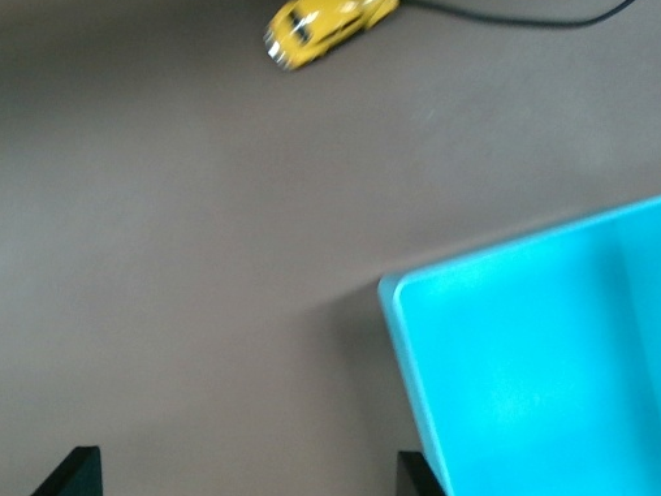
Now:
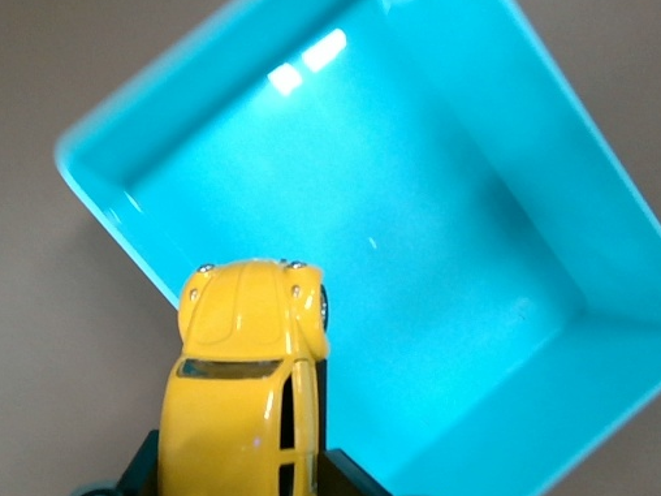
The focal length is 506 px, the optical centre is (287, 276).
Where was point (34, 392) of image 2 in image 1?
[245, 394]
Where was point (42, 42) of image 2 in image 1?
[367, 145]
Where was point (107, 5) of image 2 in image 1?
[424, 137]
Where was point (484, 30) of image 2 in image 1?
out of view
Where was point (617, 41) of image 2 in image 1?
out of view
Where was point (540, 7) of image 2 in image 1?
out of view
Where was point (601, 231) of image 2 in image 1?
out of view
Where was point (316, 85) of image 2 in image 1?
[549, 254]
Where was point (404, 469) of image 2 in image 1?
out of view
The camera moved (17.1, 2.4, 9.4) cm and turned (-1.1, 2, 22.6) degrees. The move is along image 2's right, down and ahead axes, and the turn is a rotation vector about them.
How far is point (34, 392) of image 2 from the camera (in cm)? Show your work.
Match in image 1: (245, 394)
Lens distortion: small
With the camera's turn undone = (245, 394) rotated by (1.1, -2, -22.6) degrees = (274, 395)
Parallax in x = 274 − 34 = 240 px
Pixels from centre = 274 − 287 = -13 px
Depth = (focal length × move right − pixels from centre × move ahead) / parallax = (506 × 17.1 − (-13) × 9.4) / 240 = (8652.6 − (-122.2)) / 240 = 8774.8 / 240 = 36.6 cm
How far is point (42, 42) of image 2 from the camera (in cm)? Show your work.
Match in image 1: (367, 145)
Lens distortion: small
With the camera's turn undone = (367, 145) rotated by (1.1, -2, -22.6) degrees = (291, 118)
Parallax in x = 291 − 42 = 249 px
Pixels from centre = 291 − 287 = 4 px
Depth = (focal length × move right − pixels from centre × move ahead) / parallax = (506 × 17.1 − 4 × 9.4) / 249 = (8652.6 − 37.6) / 249 = 8615 / 249 = 34.6 cm
